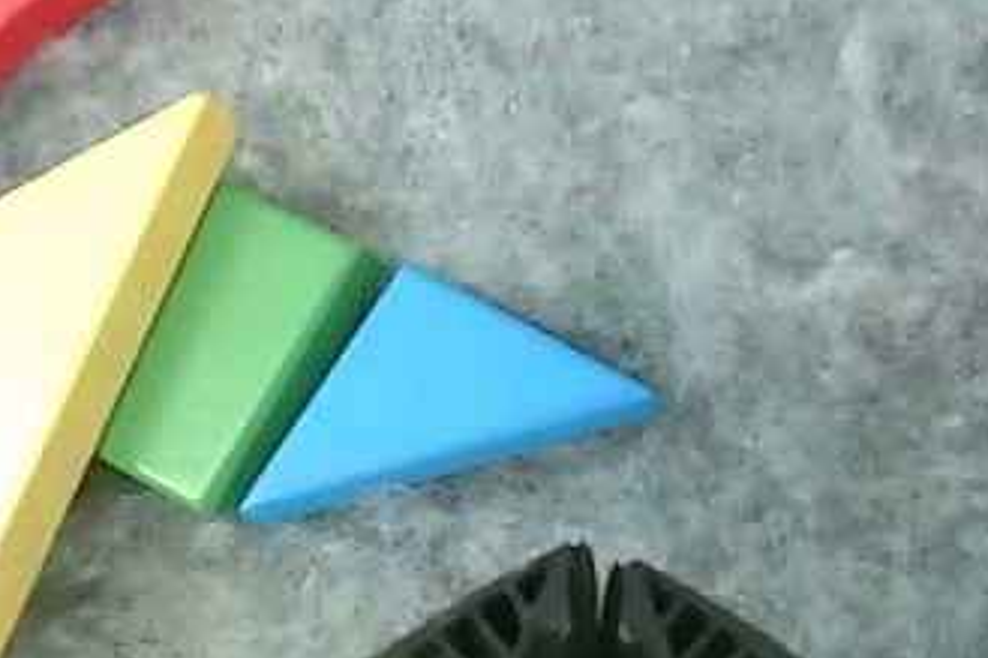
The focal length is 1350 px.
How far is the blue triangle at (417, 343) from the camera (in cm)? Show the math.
Physical size ≈ 2.4 cm
Edge pixels: (398, 272), (453, 472)
Apparent size = √((453 − 398)² + (472 − 272)²) = 207 px
Distance = focal length × physical size / apparent size = 1350 × 2.4 / 207 = 15.7 cm
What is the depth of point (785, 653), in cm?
11.5
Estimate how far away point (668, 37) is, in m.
0.17
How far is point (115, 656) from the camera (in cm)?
15.8
